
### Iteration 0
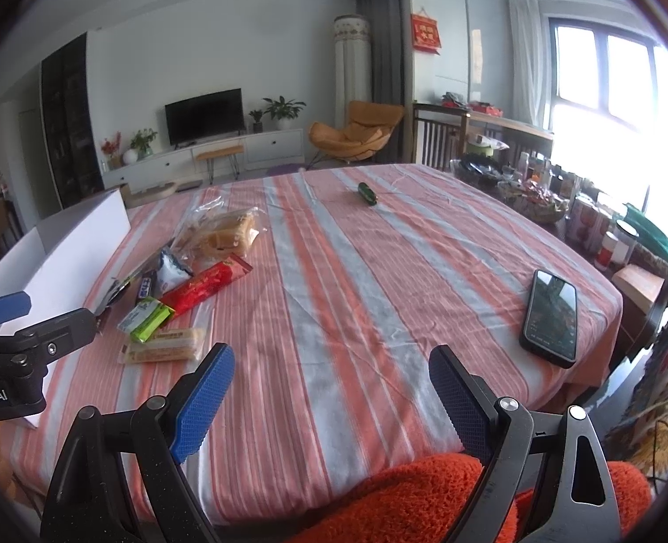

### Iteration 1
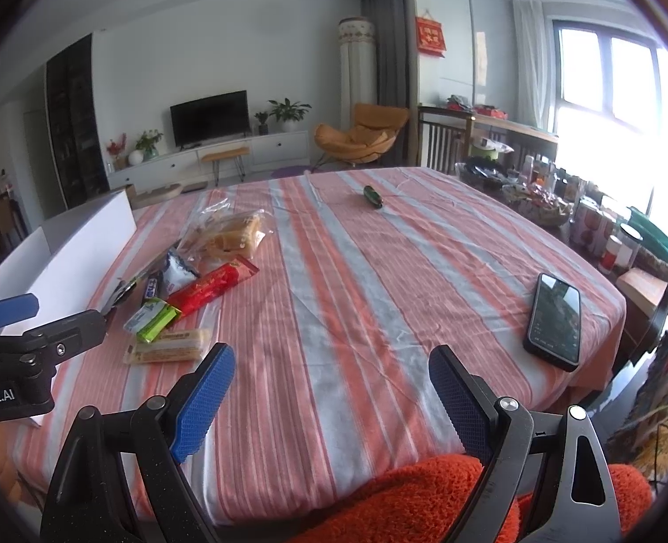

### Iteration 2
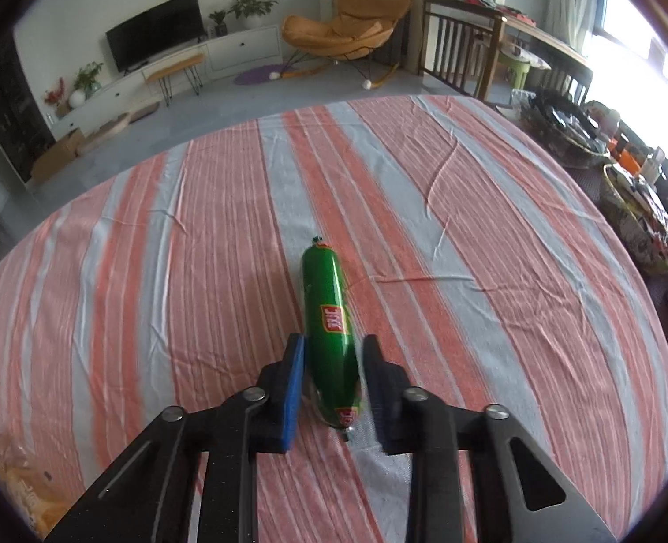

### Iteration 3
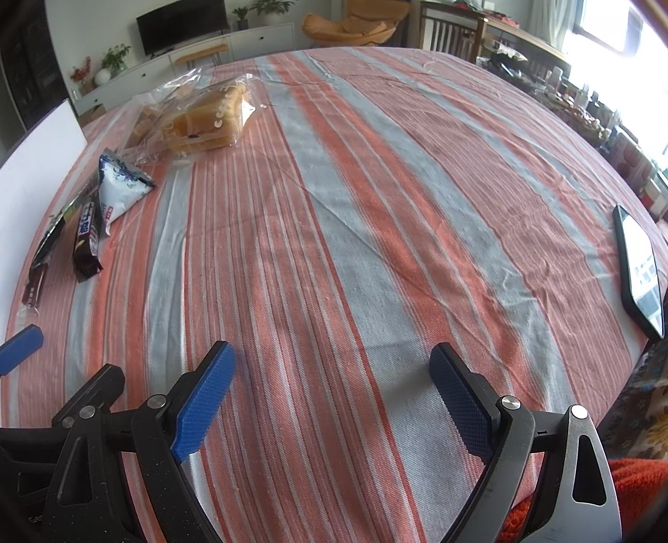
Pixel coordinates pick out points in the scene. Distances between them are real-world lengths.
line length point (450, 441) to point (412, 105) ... 0.31 m
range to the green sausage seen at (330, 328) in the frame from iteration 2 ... 0.12 m
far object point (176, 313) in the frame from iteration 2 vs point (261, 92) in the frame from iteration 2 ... point (261, 92) in the frame from iteration 2
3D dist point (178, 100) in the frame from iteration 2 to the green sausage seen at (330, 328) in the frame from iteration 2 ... 2.38 m
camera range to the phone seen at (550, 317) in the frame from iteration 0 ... 0.23 m
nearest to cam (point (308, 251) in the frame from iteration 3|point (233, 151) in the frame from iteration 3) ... point (308, 251) in the frame from iteration 3
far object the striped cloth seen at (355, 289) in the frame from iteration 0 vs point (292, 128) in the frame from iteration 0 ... point (292, 128) in the frame from iteration 0
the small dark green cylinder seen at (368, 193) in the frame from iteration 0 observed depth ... 0.51 m
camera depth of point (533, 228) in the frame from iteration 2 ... 0.17 m
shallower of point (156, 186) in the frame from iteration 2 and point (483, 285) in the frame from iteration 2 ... point (483, 285) in the frame from iteration 2
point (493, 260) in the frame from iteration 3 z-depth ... 0.14 m
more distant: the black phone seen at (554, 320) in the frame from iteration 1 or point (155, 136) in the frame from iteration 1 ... point (155, 136) in the frame from iteration 1
